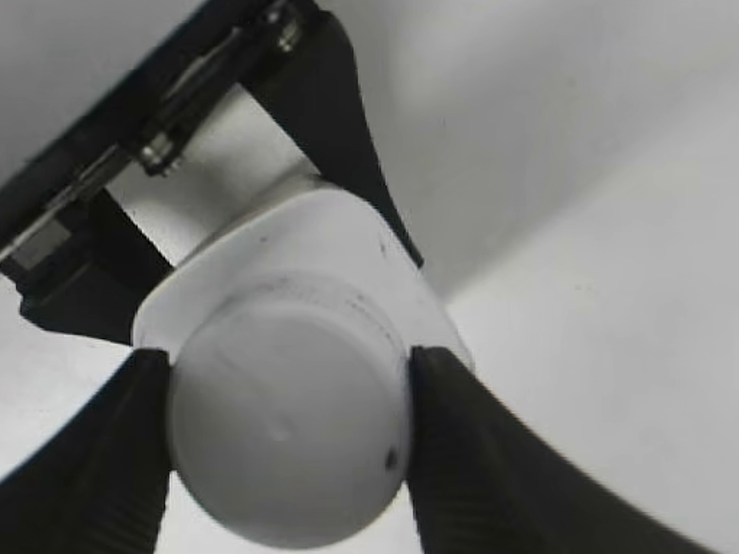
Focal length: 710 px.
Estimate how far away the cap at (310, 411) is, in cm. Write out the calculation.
True span ≈ 3.5 cm
Edge pixels: (168, 411), (409, 411)
Apparent span = 409 - 168 = 241 px
Distance from the camera = focal length · true span / apparent span = 710 · 3.5 / 241 = 10.3 cm
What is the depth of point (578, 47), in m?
0.207
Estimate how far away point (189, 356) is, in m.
0.102
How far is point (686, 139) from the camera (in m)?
0.208
